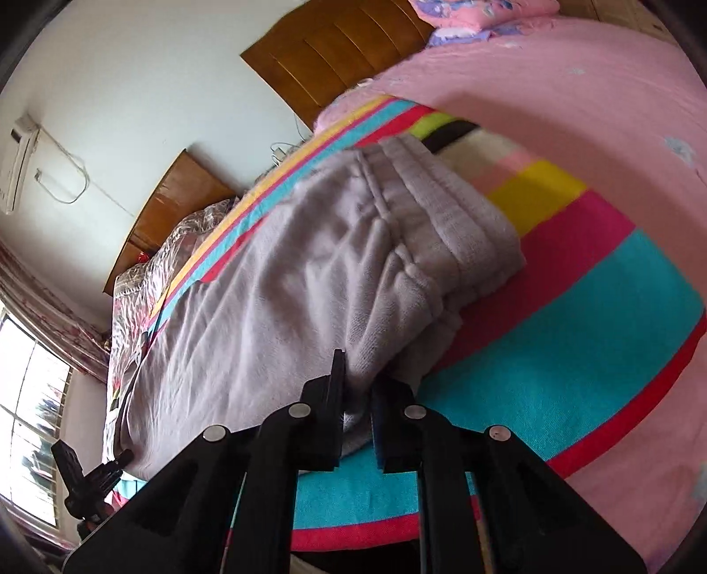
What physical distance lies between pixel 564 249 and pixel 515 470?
4.58 inches

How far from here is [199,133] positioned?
121.9cm

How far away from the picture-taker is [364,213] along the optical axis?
0.170m

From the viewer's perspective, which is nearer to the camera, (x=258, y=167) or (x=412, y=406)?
(x=412, y=406)

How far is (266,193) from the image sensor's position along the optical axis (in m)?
0.446

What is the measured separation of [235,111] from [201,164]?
1.301ft

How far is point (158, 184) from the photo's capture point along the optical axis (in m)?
1.304

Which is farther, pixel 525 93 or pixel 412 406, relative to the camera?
pixel 525 93

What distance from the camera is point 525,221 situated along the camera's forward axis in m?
0.135

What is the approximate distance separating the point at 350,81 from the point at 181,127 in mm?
1012

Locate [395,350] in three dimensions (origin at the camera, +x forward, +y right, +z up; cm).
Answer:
(10.9, 1.6, -2.4)

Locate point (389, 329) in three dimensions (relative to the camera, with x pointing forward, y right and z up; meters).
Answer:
(0.110, 0.013, -0.015)

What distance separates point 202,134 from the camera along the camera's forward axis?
4.029 ft

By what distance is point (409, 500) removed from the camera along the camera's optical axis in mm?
97

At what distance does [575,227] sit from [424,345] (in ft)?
0.362

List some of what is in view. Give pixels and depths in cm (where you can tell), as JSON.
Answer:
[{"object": "window", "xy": [31, 420]}, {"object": "pants", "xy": [287, 287], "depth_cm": 18.5}, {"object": "ribbed waistband", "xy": [442, 208], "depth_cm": 14.4}, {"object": "blanket", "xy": [575, 331], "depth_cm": 9.3}, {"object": "pink-sheeted bed", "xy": [575, 111]}]

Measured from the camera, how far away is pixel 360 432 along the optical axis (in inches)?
4.55

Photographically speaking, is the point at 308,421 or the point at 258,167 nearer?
the point at 308,421
